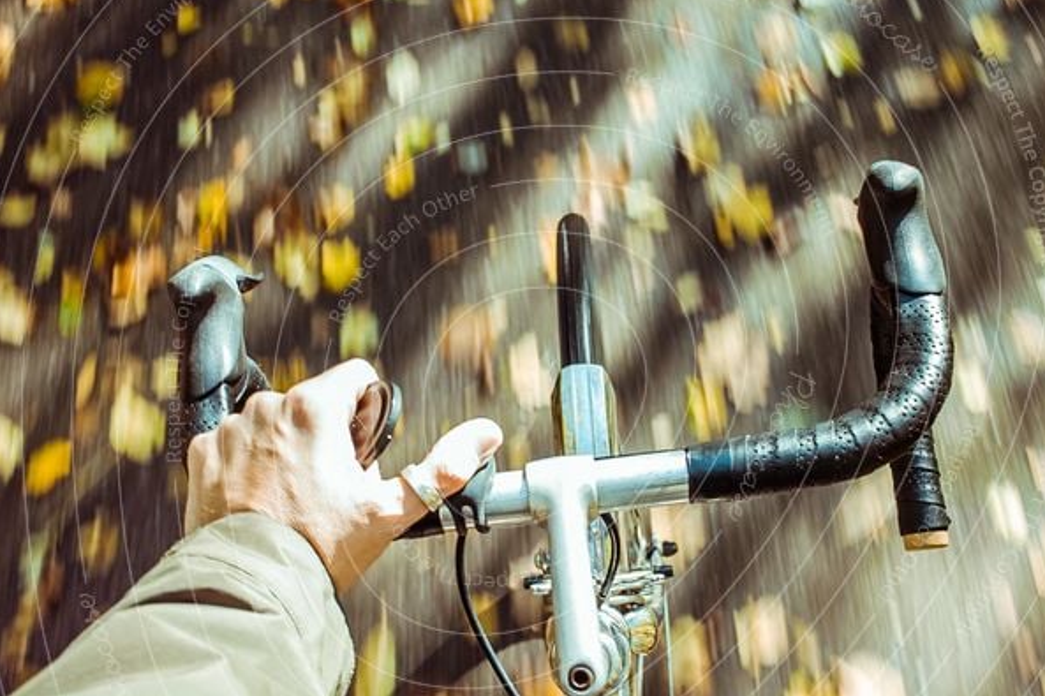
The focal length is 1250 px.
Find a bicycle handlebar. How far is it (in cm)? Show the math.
Pixel: (709, 462)
Opposite edges: (185, 393), (947, 388)
Span in the image = √((947 - 185)² + (393 - 388)²) = 762 px
Physical span ≈ 40.0 cm
Distance = focal length · physical span / span in the image = 1250 · 40.0 / 762 = 65.6 cm
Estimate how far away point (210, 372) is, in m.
0.706
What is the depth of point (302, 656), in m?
0.640
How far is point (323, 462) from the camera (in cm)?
68.2
